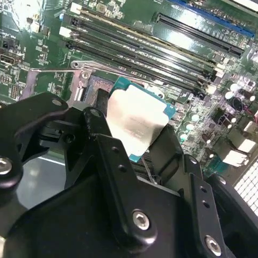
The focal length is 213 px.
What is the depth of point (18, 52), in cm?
20.9
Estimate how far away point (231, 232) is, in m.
0.10
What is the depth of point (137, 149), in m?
0.15
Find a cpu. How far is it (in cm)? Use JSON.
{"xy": [136, 120], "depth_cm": 14.3}
